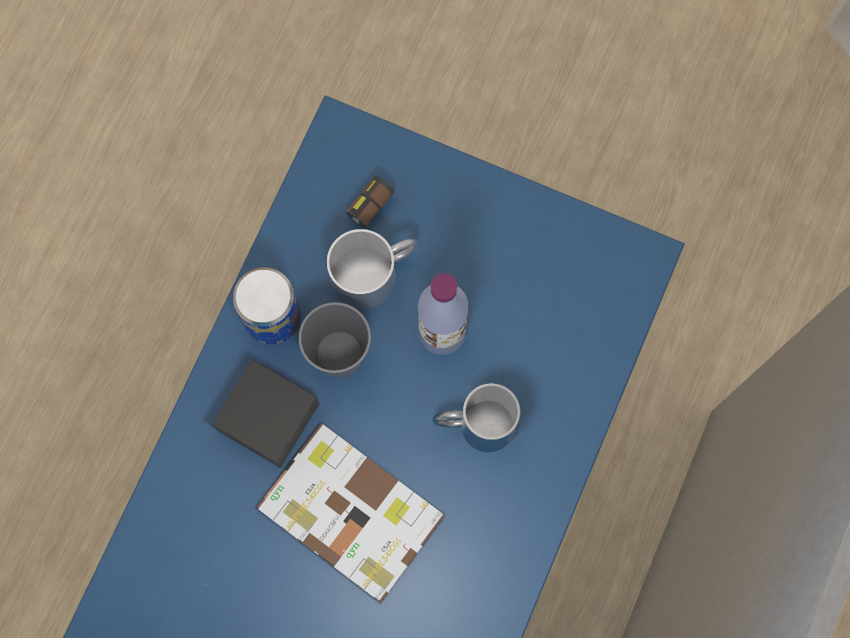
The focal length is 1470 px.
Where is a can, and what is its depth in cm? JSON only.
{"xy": [267, 306], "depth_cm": 177.9}
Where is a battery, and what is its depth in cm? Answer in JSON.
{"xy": [370, 202], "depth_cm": 189.0}
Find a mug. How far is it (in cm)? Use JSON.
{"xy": [364, 267], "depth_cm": 190.0}
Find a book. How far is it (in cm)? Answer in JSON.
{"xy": [350, 512], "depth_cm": 181.1}
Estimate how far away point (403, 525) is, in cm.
180.7
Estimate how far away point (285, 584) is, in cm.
181.0
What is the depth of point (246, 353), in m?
1.878
